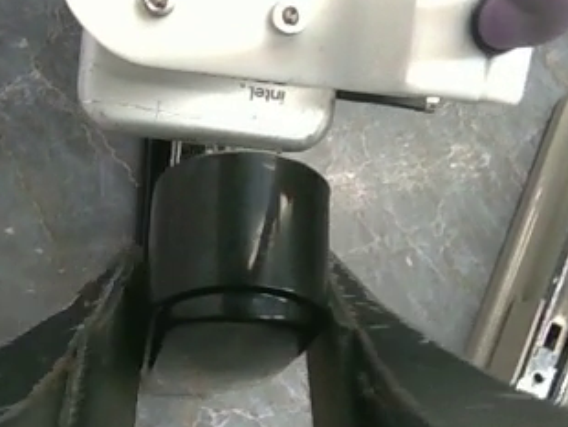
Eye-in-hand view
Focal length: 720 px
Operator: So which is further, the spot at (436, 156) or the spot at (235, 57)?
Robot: The spot at (436, 156)
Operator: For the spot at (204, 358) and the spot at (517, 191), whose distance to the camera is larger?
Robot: The spot at (517, 191)
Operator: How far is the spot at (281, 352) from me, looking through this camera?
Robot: 12.1 centimeters
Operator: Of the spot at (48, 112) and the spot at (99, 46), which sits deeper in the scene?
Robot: The spot at (48, 112)
